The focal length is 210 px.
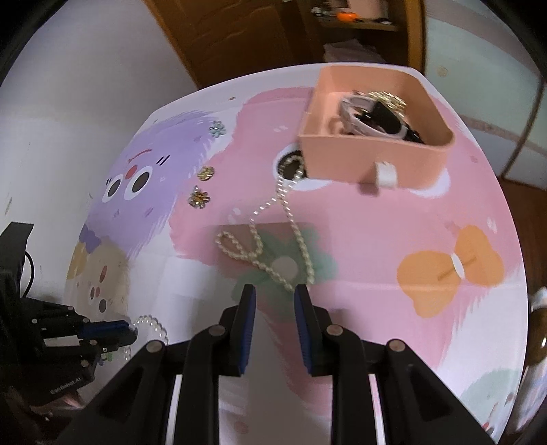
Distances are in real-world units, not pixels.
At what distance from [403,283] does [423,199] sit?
76mm

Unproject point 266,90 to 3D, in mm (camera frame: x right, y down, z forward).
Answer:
(-12, -244, 291)

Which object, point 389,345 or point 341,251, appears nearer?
point 389,345

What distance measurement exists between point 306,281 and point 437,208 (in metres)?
0.128

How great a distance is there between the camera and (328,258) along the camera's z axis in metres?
0.146

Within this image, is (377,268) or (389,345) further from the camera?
(377,268)

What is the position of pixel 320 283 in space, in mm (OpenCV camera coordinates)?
(32, 33, 140)

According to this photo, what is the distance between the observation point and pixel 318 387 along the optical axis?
0.355 feet

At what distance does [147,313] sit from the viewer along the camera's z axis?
0.548ft

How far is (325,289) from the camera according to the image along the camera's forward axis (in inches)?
5.40

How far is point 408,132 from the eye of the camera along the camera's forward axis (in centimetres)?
15.8

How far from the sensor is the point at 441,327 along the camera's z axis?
3.91 inches

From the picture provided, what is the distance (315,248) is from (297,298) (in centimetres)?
5.7

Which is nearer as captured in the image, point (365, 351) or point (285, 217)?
point (365, 351)

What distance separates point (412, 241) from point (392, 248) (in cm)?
1.8

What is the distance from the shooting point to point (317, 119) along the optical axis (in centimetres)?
18.7

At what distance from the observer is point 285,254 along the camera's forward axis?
6.17 inches
